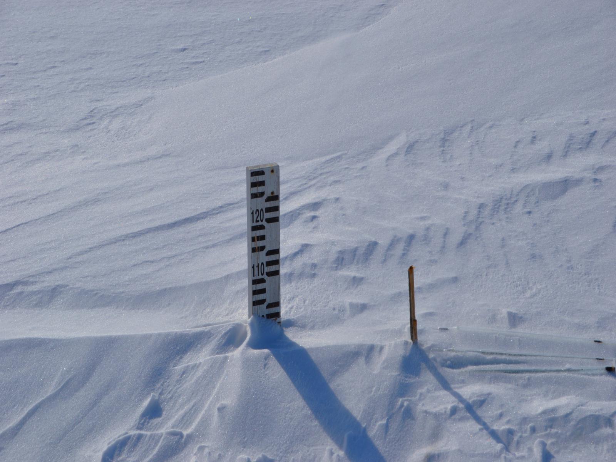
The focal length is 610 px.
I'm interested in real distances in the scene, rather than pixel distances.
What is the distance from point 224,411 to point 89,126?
427 centimetres

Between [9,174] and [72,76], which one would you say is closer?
[9,174]

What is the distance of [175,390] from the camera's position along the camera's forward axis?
2.72 meters

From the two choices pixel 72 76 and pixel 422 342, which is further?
pixel 72 76

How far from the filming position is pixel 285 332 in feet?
10.0

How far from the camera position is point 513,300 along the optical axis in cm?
327

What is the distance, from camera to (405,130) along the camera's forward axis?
5.16 m

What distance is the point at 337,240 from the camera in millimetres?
3854

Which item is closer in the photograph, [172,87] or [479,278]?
[479,278]

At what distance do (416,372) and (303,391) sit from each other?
52 centimetres

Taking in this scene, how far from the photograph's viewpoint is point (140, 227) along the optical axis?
4.21 meters

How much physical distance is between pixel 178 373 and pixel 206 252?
123 centimetres

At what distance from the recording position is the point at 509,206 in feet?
13.4

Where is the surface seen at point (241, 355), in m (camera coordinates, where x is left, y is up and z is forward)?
(0.31, -0.58, 2.82)

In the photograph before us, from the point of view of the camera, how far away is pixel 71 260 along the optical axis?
3.85 m

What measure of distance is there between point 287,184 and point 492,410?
2.55 meters

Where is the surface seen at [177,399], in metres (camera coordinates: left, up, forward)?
(0.58, -0.74, 2.68)

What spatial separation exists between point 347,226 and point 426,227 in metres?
0.51

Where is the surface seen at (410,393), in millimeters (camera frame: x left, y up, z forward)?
(-447, -712, 2652)

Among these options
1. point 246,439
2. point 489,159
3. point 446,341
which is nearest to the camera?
point 246,439

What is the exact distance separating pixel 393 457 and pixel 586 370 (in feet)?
3.31

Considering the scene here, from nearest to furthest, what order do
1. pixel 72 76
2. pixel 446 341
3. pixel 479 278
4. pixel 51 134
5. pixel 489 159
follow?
pixel 446 341 < pixel 479 278 < pixel 489 159 < pixel 51 134 < pixel 72 76

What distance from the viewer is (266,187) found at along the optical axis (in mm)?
2918
